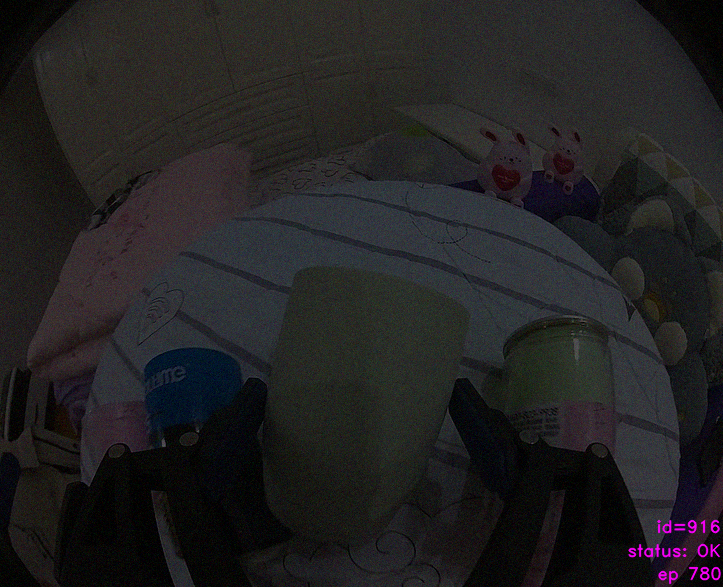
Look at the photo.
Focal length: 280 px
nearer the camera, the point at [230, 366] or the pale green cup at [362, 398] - the pale green cup at [362, 398]
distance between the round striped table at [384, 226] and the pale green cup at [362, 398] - 20 cm
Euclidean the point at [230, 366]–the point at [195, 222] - 70 cm
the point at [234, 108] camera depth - 119 cm
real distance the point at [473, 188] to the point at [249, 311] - 51 cm
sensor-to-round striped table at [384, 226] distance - 25 cm
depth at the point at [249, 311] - 21 cm
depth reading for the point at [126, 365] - 19 cm
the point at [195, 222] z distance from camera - 66 cm
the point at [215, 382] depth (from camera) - 13 cm
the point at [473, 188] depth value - 51 cm
